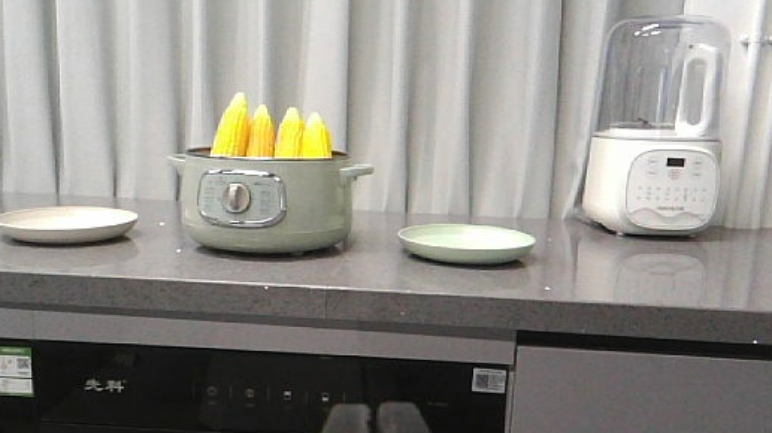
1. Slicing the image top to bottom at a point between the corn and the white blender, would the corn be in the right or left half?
left
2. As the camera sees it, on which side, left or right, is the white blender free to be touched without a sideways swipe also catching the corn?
right
